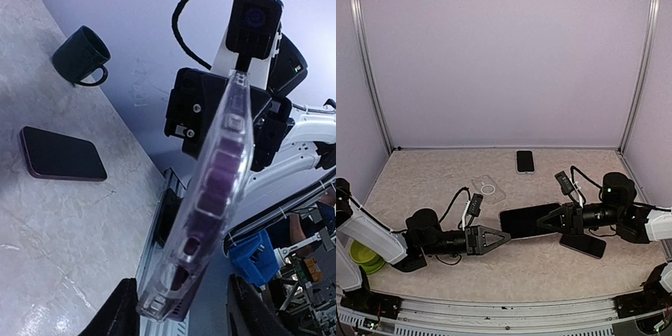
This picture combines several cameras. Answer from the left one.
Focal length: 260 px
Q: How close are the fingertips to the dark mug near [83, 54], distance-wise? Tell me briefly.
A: Looks like 17.7 inches.
